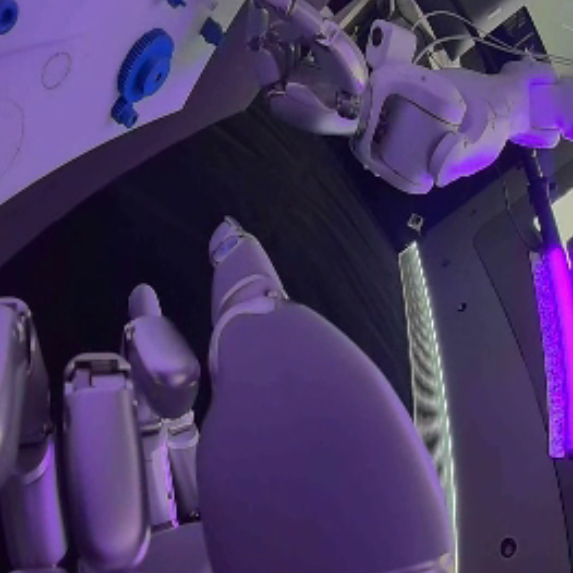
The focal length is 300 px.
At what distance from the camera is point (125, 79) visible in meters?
0.205

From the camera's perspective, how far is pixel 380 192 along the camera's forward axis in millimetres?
2650

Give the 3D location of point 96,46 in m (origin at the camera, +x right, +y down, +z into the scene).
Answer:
(-0.124, -0.145, 0.159)

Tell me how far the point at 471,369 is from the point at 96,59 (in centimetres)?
183.2

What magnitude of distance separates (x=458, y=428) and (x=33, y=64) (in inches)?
67.75

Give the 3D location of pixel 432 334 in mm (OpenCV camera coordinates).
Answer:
(984, 224, 1861)

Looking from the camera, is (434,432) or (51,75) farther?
(434,432)

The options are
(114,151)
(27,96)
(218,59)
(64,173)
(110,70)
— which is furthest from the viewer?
(218,59)

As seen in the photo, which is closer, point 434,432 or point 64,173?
point 64,173

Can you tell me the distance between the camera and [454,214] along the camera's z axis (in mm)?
2523

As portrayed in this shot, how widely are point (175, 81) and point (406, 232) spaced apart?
2.751 meters

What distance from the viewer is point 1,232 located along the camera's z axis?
181mm

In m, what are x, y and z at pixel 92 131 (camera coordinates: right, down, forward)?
(-0.174, -0.125, 0.226)

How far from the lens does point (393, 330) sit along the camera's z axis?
1.849 m

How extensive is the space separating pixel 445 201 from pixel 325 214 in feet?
5.139

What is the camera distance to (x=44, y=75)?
12.9 centimetres

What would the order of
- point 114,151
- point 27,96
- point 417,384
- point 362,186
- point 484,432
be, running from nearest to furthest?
point 27,96 → point 114,151 → point 484,432 → point 417,384 → point 362,186

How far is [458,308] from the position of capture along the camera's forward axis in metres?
1.834

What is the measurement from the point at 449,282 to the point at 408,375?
69.6cm

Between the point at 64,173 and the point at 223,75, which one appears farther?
the point at 223,75

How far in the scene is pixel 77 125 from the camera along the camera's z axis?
19.7cm

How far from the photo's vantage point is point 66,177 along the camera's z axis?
0.809 ft
